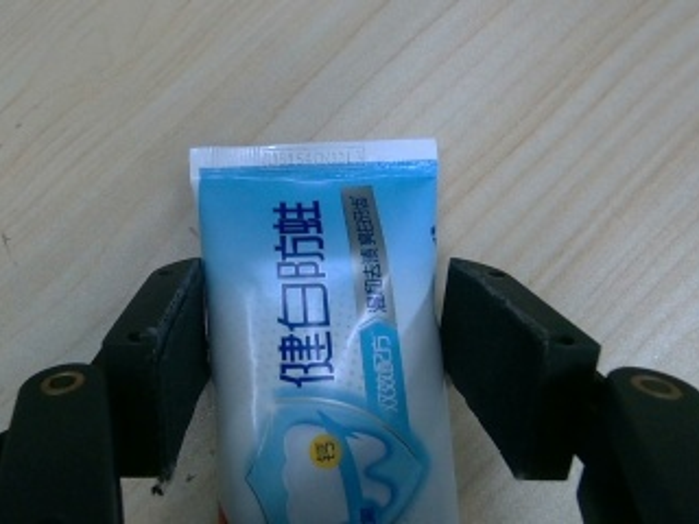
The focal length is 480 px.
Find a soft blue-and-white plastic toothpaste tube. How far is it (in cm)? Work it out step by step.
Pixel: (333, 431)
Opposite edges: (210, 341), (435, 329)
Apparent size = sqrt((435 - 210)^2 + (341 - 329)^2) = 225 px
Actual size ≈ 3.9 cm
Distance from the camera = focal length * actual size / apparent size = 480 * 3.9 / 225 = 8.3 cm
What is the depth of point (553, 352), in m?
0.065
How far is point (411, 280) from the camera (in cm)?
8.8
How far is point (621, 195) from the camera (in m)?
0.113
